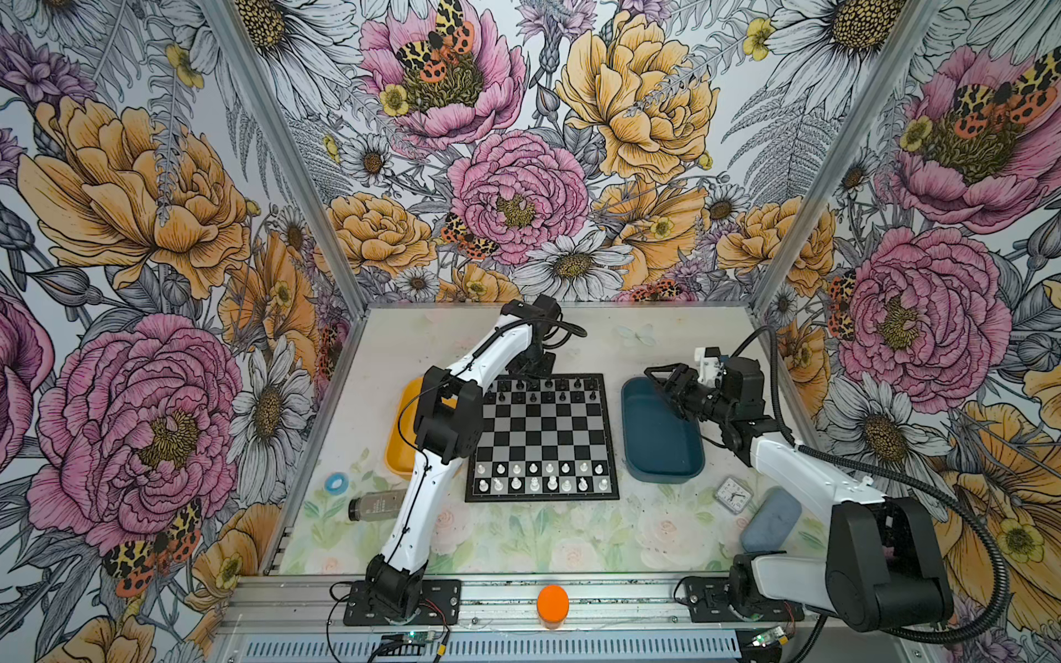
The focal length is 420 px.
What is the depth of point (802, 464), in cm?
54.4
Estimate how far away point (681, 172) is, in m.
0.97
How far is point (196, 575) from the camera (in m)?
0.69
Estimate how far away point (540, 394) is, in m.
1.02
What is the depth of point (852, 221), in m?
0.91
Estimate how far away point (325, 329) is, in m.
1.10
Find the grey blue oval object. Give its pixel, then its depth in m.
(771, 524), 0.812 m
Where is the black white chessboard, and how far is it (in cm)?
(540, 437), 94.7 cm
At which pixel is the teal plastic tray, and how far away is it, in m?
(663, 445), 0.930 m
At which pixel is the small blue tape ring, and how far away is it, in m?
(336, 483), 0.890 m
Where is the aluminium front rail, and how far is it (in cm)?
(283, 603), 76.9 cm
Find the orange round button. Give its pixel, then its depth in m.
(552, 603), 0.670 m
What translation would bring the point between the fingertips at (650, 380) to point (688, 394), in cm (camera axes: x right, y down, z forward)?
4.7, 1.8, -9.2
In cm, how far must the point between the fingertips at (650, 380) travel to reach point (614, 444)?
18.0
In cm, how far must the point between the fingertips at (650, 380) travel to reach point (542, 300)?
27.9
